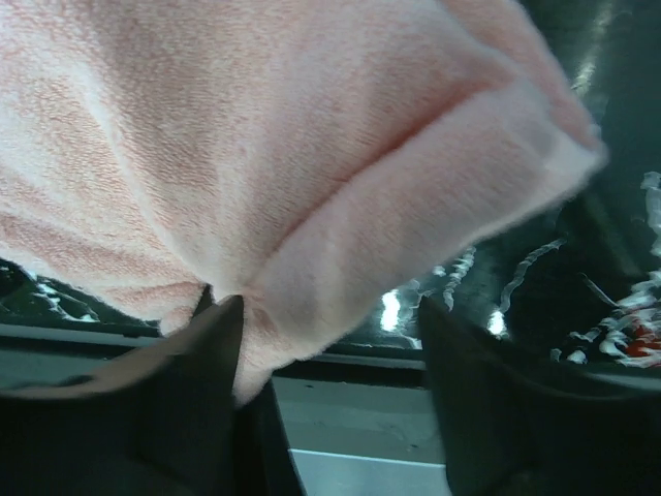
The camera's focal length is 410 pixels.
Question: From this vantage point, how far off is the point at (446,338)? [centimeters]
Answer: 10.9

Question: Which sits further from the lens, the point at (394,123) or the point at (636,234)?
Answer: point at (636,234)

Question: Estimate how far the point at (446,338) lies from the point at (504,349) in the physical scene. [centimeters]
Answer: 1.8

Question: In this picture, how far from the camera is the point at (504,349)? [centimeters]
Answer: 9.3

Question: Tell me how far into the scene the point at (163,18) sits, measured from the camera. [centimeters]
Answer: 11.4

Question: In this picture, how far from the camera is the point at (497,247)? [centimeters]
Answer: 17.3

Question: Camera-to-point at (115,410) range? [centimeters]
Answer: 6.1

